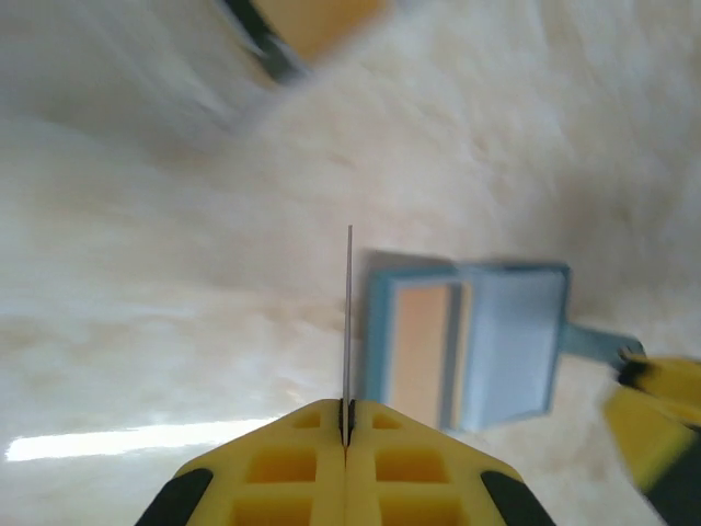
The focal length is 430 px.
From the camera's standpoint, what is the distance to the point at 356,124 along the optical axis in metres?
0.198

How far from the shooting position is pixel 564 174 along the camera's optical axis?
10.67 inches

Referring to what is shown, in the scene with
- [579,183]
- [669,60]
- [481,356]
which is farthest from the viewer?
[669,60]

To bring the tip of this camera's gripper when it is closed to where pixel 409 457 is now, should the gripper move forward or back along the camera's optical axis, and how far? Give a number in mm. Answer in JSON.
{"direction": "back", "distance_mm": 23}

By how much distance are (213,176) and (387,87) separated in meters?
0.092

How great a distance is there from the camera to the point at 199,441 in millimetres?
189

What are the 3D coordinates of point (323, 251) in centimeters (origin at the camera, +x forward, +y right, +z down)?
(20.1, -0.9, -0.7)

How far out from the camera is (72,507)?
0.169 metres

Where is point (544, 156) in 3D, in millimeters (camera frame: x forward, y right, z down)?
(260, 122, -67)

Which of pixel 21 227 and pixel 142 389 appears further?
pixel 142 389

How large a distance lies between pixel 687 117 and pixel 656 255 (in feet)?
0.350

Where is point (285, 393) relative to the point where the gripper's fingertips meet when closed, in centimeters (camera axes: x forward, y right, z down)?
(11.1, -2.8, 2.6)

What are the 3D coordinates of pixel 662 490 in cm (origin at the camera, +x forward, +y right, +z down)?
(17.3, 12.9, 9.0)

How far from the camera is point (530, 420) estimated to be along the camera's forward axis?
29.8 cm

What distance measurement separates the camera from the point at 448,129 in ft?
0.731

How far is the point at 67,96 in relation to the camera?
0.146 metres

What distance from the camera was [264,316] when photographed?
0.193 metres

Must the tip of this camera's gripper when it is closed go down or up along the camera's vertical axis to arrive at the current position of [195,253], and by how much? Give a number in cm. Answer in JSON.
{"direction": "up", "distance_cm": 4.0}

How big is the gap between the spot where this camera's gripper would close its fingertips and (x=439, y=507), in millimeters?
38

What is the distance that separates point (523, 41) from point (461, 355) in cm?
17.8

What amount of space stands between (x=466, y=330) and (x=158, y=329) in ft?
0.517

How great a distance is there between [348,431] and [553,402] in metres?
0.284

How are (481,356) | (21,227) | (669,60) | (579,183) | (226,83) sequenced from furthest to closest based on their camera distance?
1. (669,60)
2. (579,183)
3. (481,356)
4. (226,83)
5. (21,227)

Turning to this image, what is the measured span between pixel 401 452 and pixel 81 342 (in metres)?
0.141

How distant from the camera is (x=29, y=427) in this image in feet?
0.515

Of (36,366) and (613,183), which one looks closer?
(36,366)

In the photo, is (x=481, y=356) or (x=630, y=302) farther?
(x=630, y=302)
